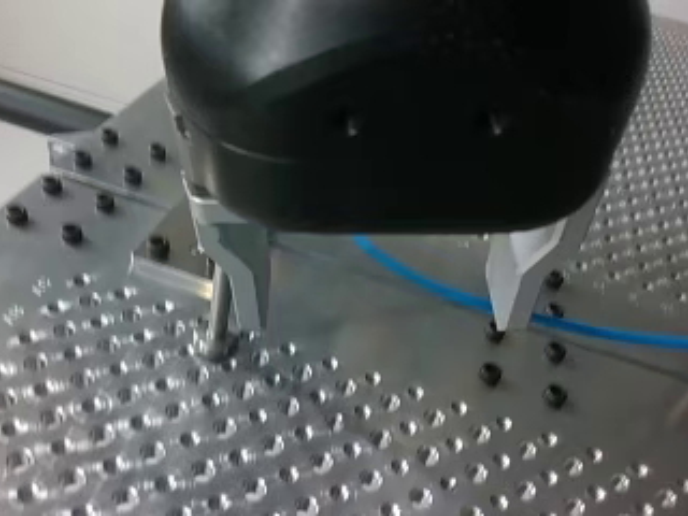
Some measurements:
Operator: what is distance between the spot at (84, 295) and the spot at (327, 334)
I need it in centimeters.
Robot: Approximately 11.2 cm.
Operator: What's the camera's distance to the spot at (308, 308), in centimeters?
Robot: Approximately 31.6 cm.
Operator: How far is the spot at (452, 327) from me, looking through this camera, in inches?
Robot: Approximately 12.9 in.
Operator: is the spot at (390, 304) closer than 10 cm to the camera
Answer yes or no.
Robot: No.
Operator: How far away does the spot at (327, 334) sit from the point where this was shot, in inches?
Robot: Approximately 12.0 in.
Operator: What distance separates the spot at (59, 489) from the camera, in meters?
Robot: Approximately 0.221 m.
